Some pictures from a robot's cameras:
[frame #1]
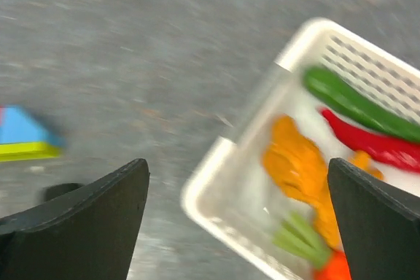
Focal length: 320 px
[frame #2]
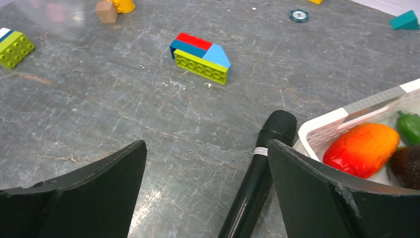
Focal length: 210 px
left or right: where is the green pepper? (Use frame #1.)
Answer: right
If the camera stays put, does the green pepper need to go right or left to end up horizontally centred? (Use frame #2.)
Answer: left
